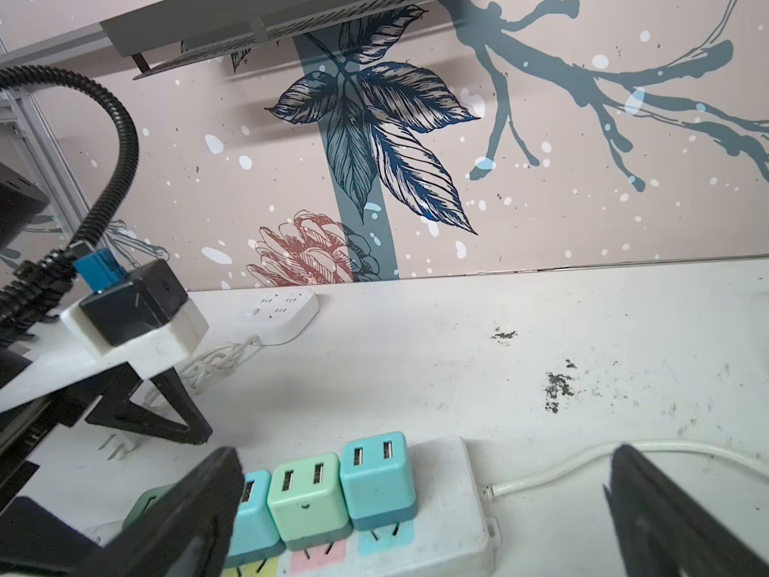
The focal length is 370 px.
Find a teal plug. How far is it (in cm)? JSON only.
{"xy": [377, 469], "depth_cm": 21.5}
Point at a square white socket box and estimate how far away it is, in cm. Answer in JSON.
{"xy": [446, 556], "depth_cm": 21.3}
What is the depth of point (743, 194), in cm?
48.2
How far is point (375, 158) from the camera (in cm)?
58.7
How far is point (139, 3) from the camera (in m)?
0.57
